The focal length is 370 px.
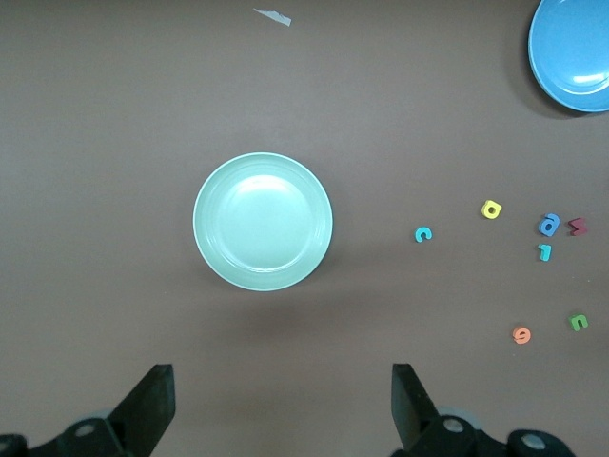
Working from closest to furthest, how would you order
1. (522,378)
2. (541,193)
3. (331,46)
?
(331,46) → (541,193) → (522,378)

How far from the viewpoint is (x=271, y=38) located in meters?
0.518

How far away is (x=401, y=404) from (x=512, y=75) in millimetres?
567

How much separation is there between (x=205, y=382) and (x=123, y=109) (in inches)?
16.79

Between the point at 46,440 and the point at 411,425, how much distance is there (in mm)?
689

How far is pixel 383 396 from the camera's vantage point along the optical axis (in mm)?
591

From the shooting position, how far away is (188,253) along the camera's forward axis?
55.0cm

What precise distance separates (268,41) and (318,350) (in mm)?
465

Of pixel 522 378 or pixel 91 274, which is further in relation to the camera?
pixel 522 378

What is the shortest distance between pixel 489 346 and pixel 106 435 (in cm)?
61.2

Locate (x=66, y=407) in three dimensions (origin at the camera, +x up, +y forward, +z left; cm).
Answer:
(-27.4, 57.2, 37.8)

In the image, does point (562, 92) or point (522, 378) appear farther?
point (522, 378)

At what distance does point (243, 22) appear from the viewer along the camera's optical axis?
514 millimetres

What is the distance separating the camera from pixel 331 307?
569mm

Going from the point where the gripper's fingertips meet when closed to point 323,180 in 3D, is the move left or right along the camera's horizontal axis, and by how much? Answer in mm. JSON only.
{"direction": "right", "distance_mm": 33}

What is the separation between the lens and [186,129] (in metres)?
0.528

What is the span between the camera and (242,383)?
57.8 cm

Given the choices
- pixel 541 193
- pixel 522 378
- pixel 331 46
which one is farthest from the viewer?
pixel 522 378

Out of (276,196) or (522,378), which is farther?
(522,378)

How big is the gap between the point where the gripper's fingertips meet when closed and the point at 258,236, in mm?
390

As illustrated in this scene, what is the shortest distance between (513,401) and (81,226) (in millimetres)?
734

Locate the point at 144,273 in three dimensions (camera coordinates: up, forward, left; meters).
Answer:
(-0.061, 0.551, 0.245)

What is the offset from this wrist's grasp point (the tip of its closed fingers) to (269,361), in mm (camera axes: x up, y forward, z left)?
(-139, 412, 49)

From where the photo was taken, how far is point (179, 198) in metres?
0.540

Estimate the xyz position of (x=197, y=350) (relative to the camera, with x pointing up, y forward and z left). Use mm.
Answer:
(-183, 569, 170)

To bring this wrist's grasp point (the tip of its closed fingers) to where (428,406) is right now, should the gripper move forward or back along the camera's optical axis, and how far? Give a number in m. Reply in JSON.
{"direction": "back", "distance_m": 0.048}

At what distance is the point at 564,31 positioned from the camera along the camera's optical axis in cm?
53.0
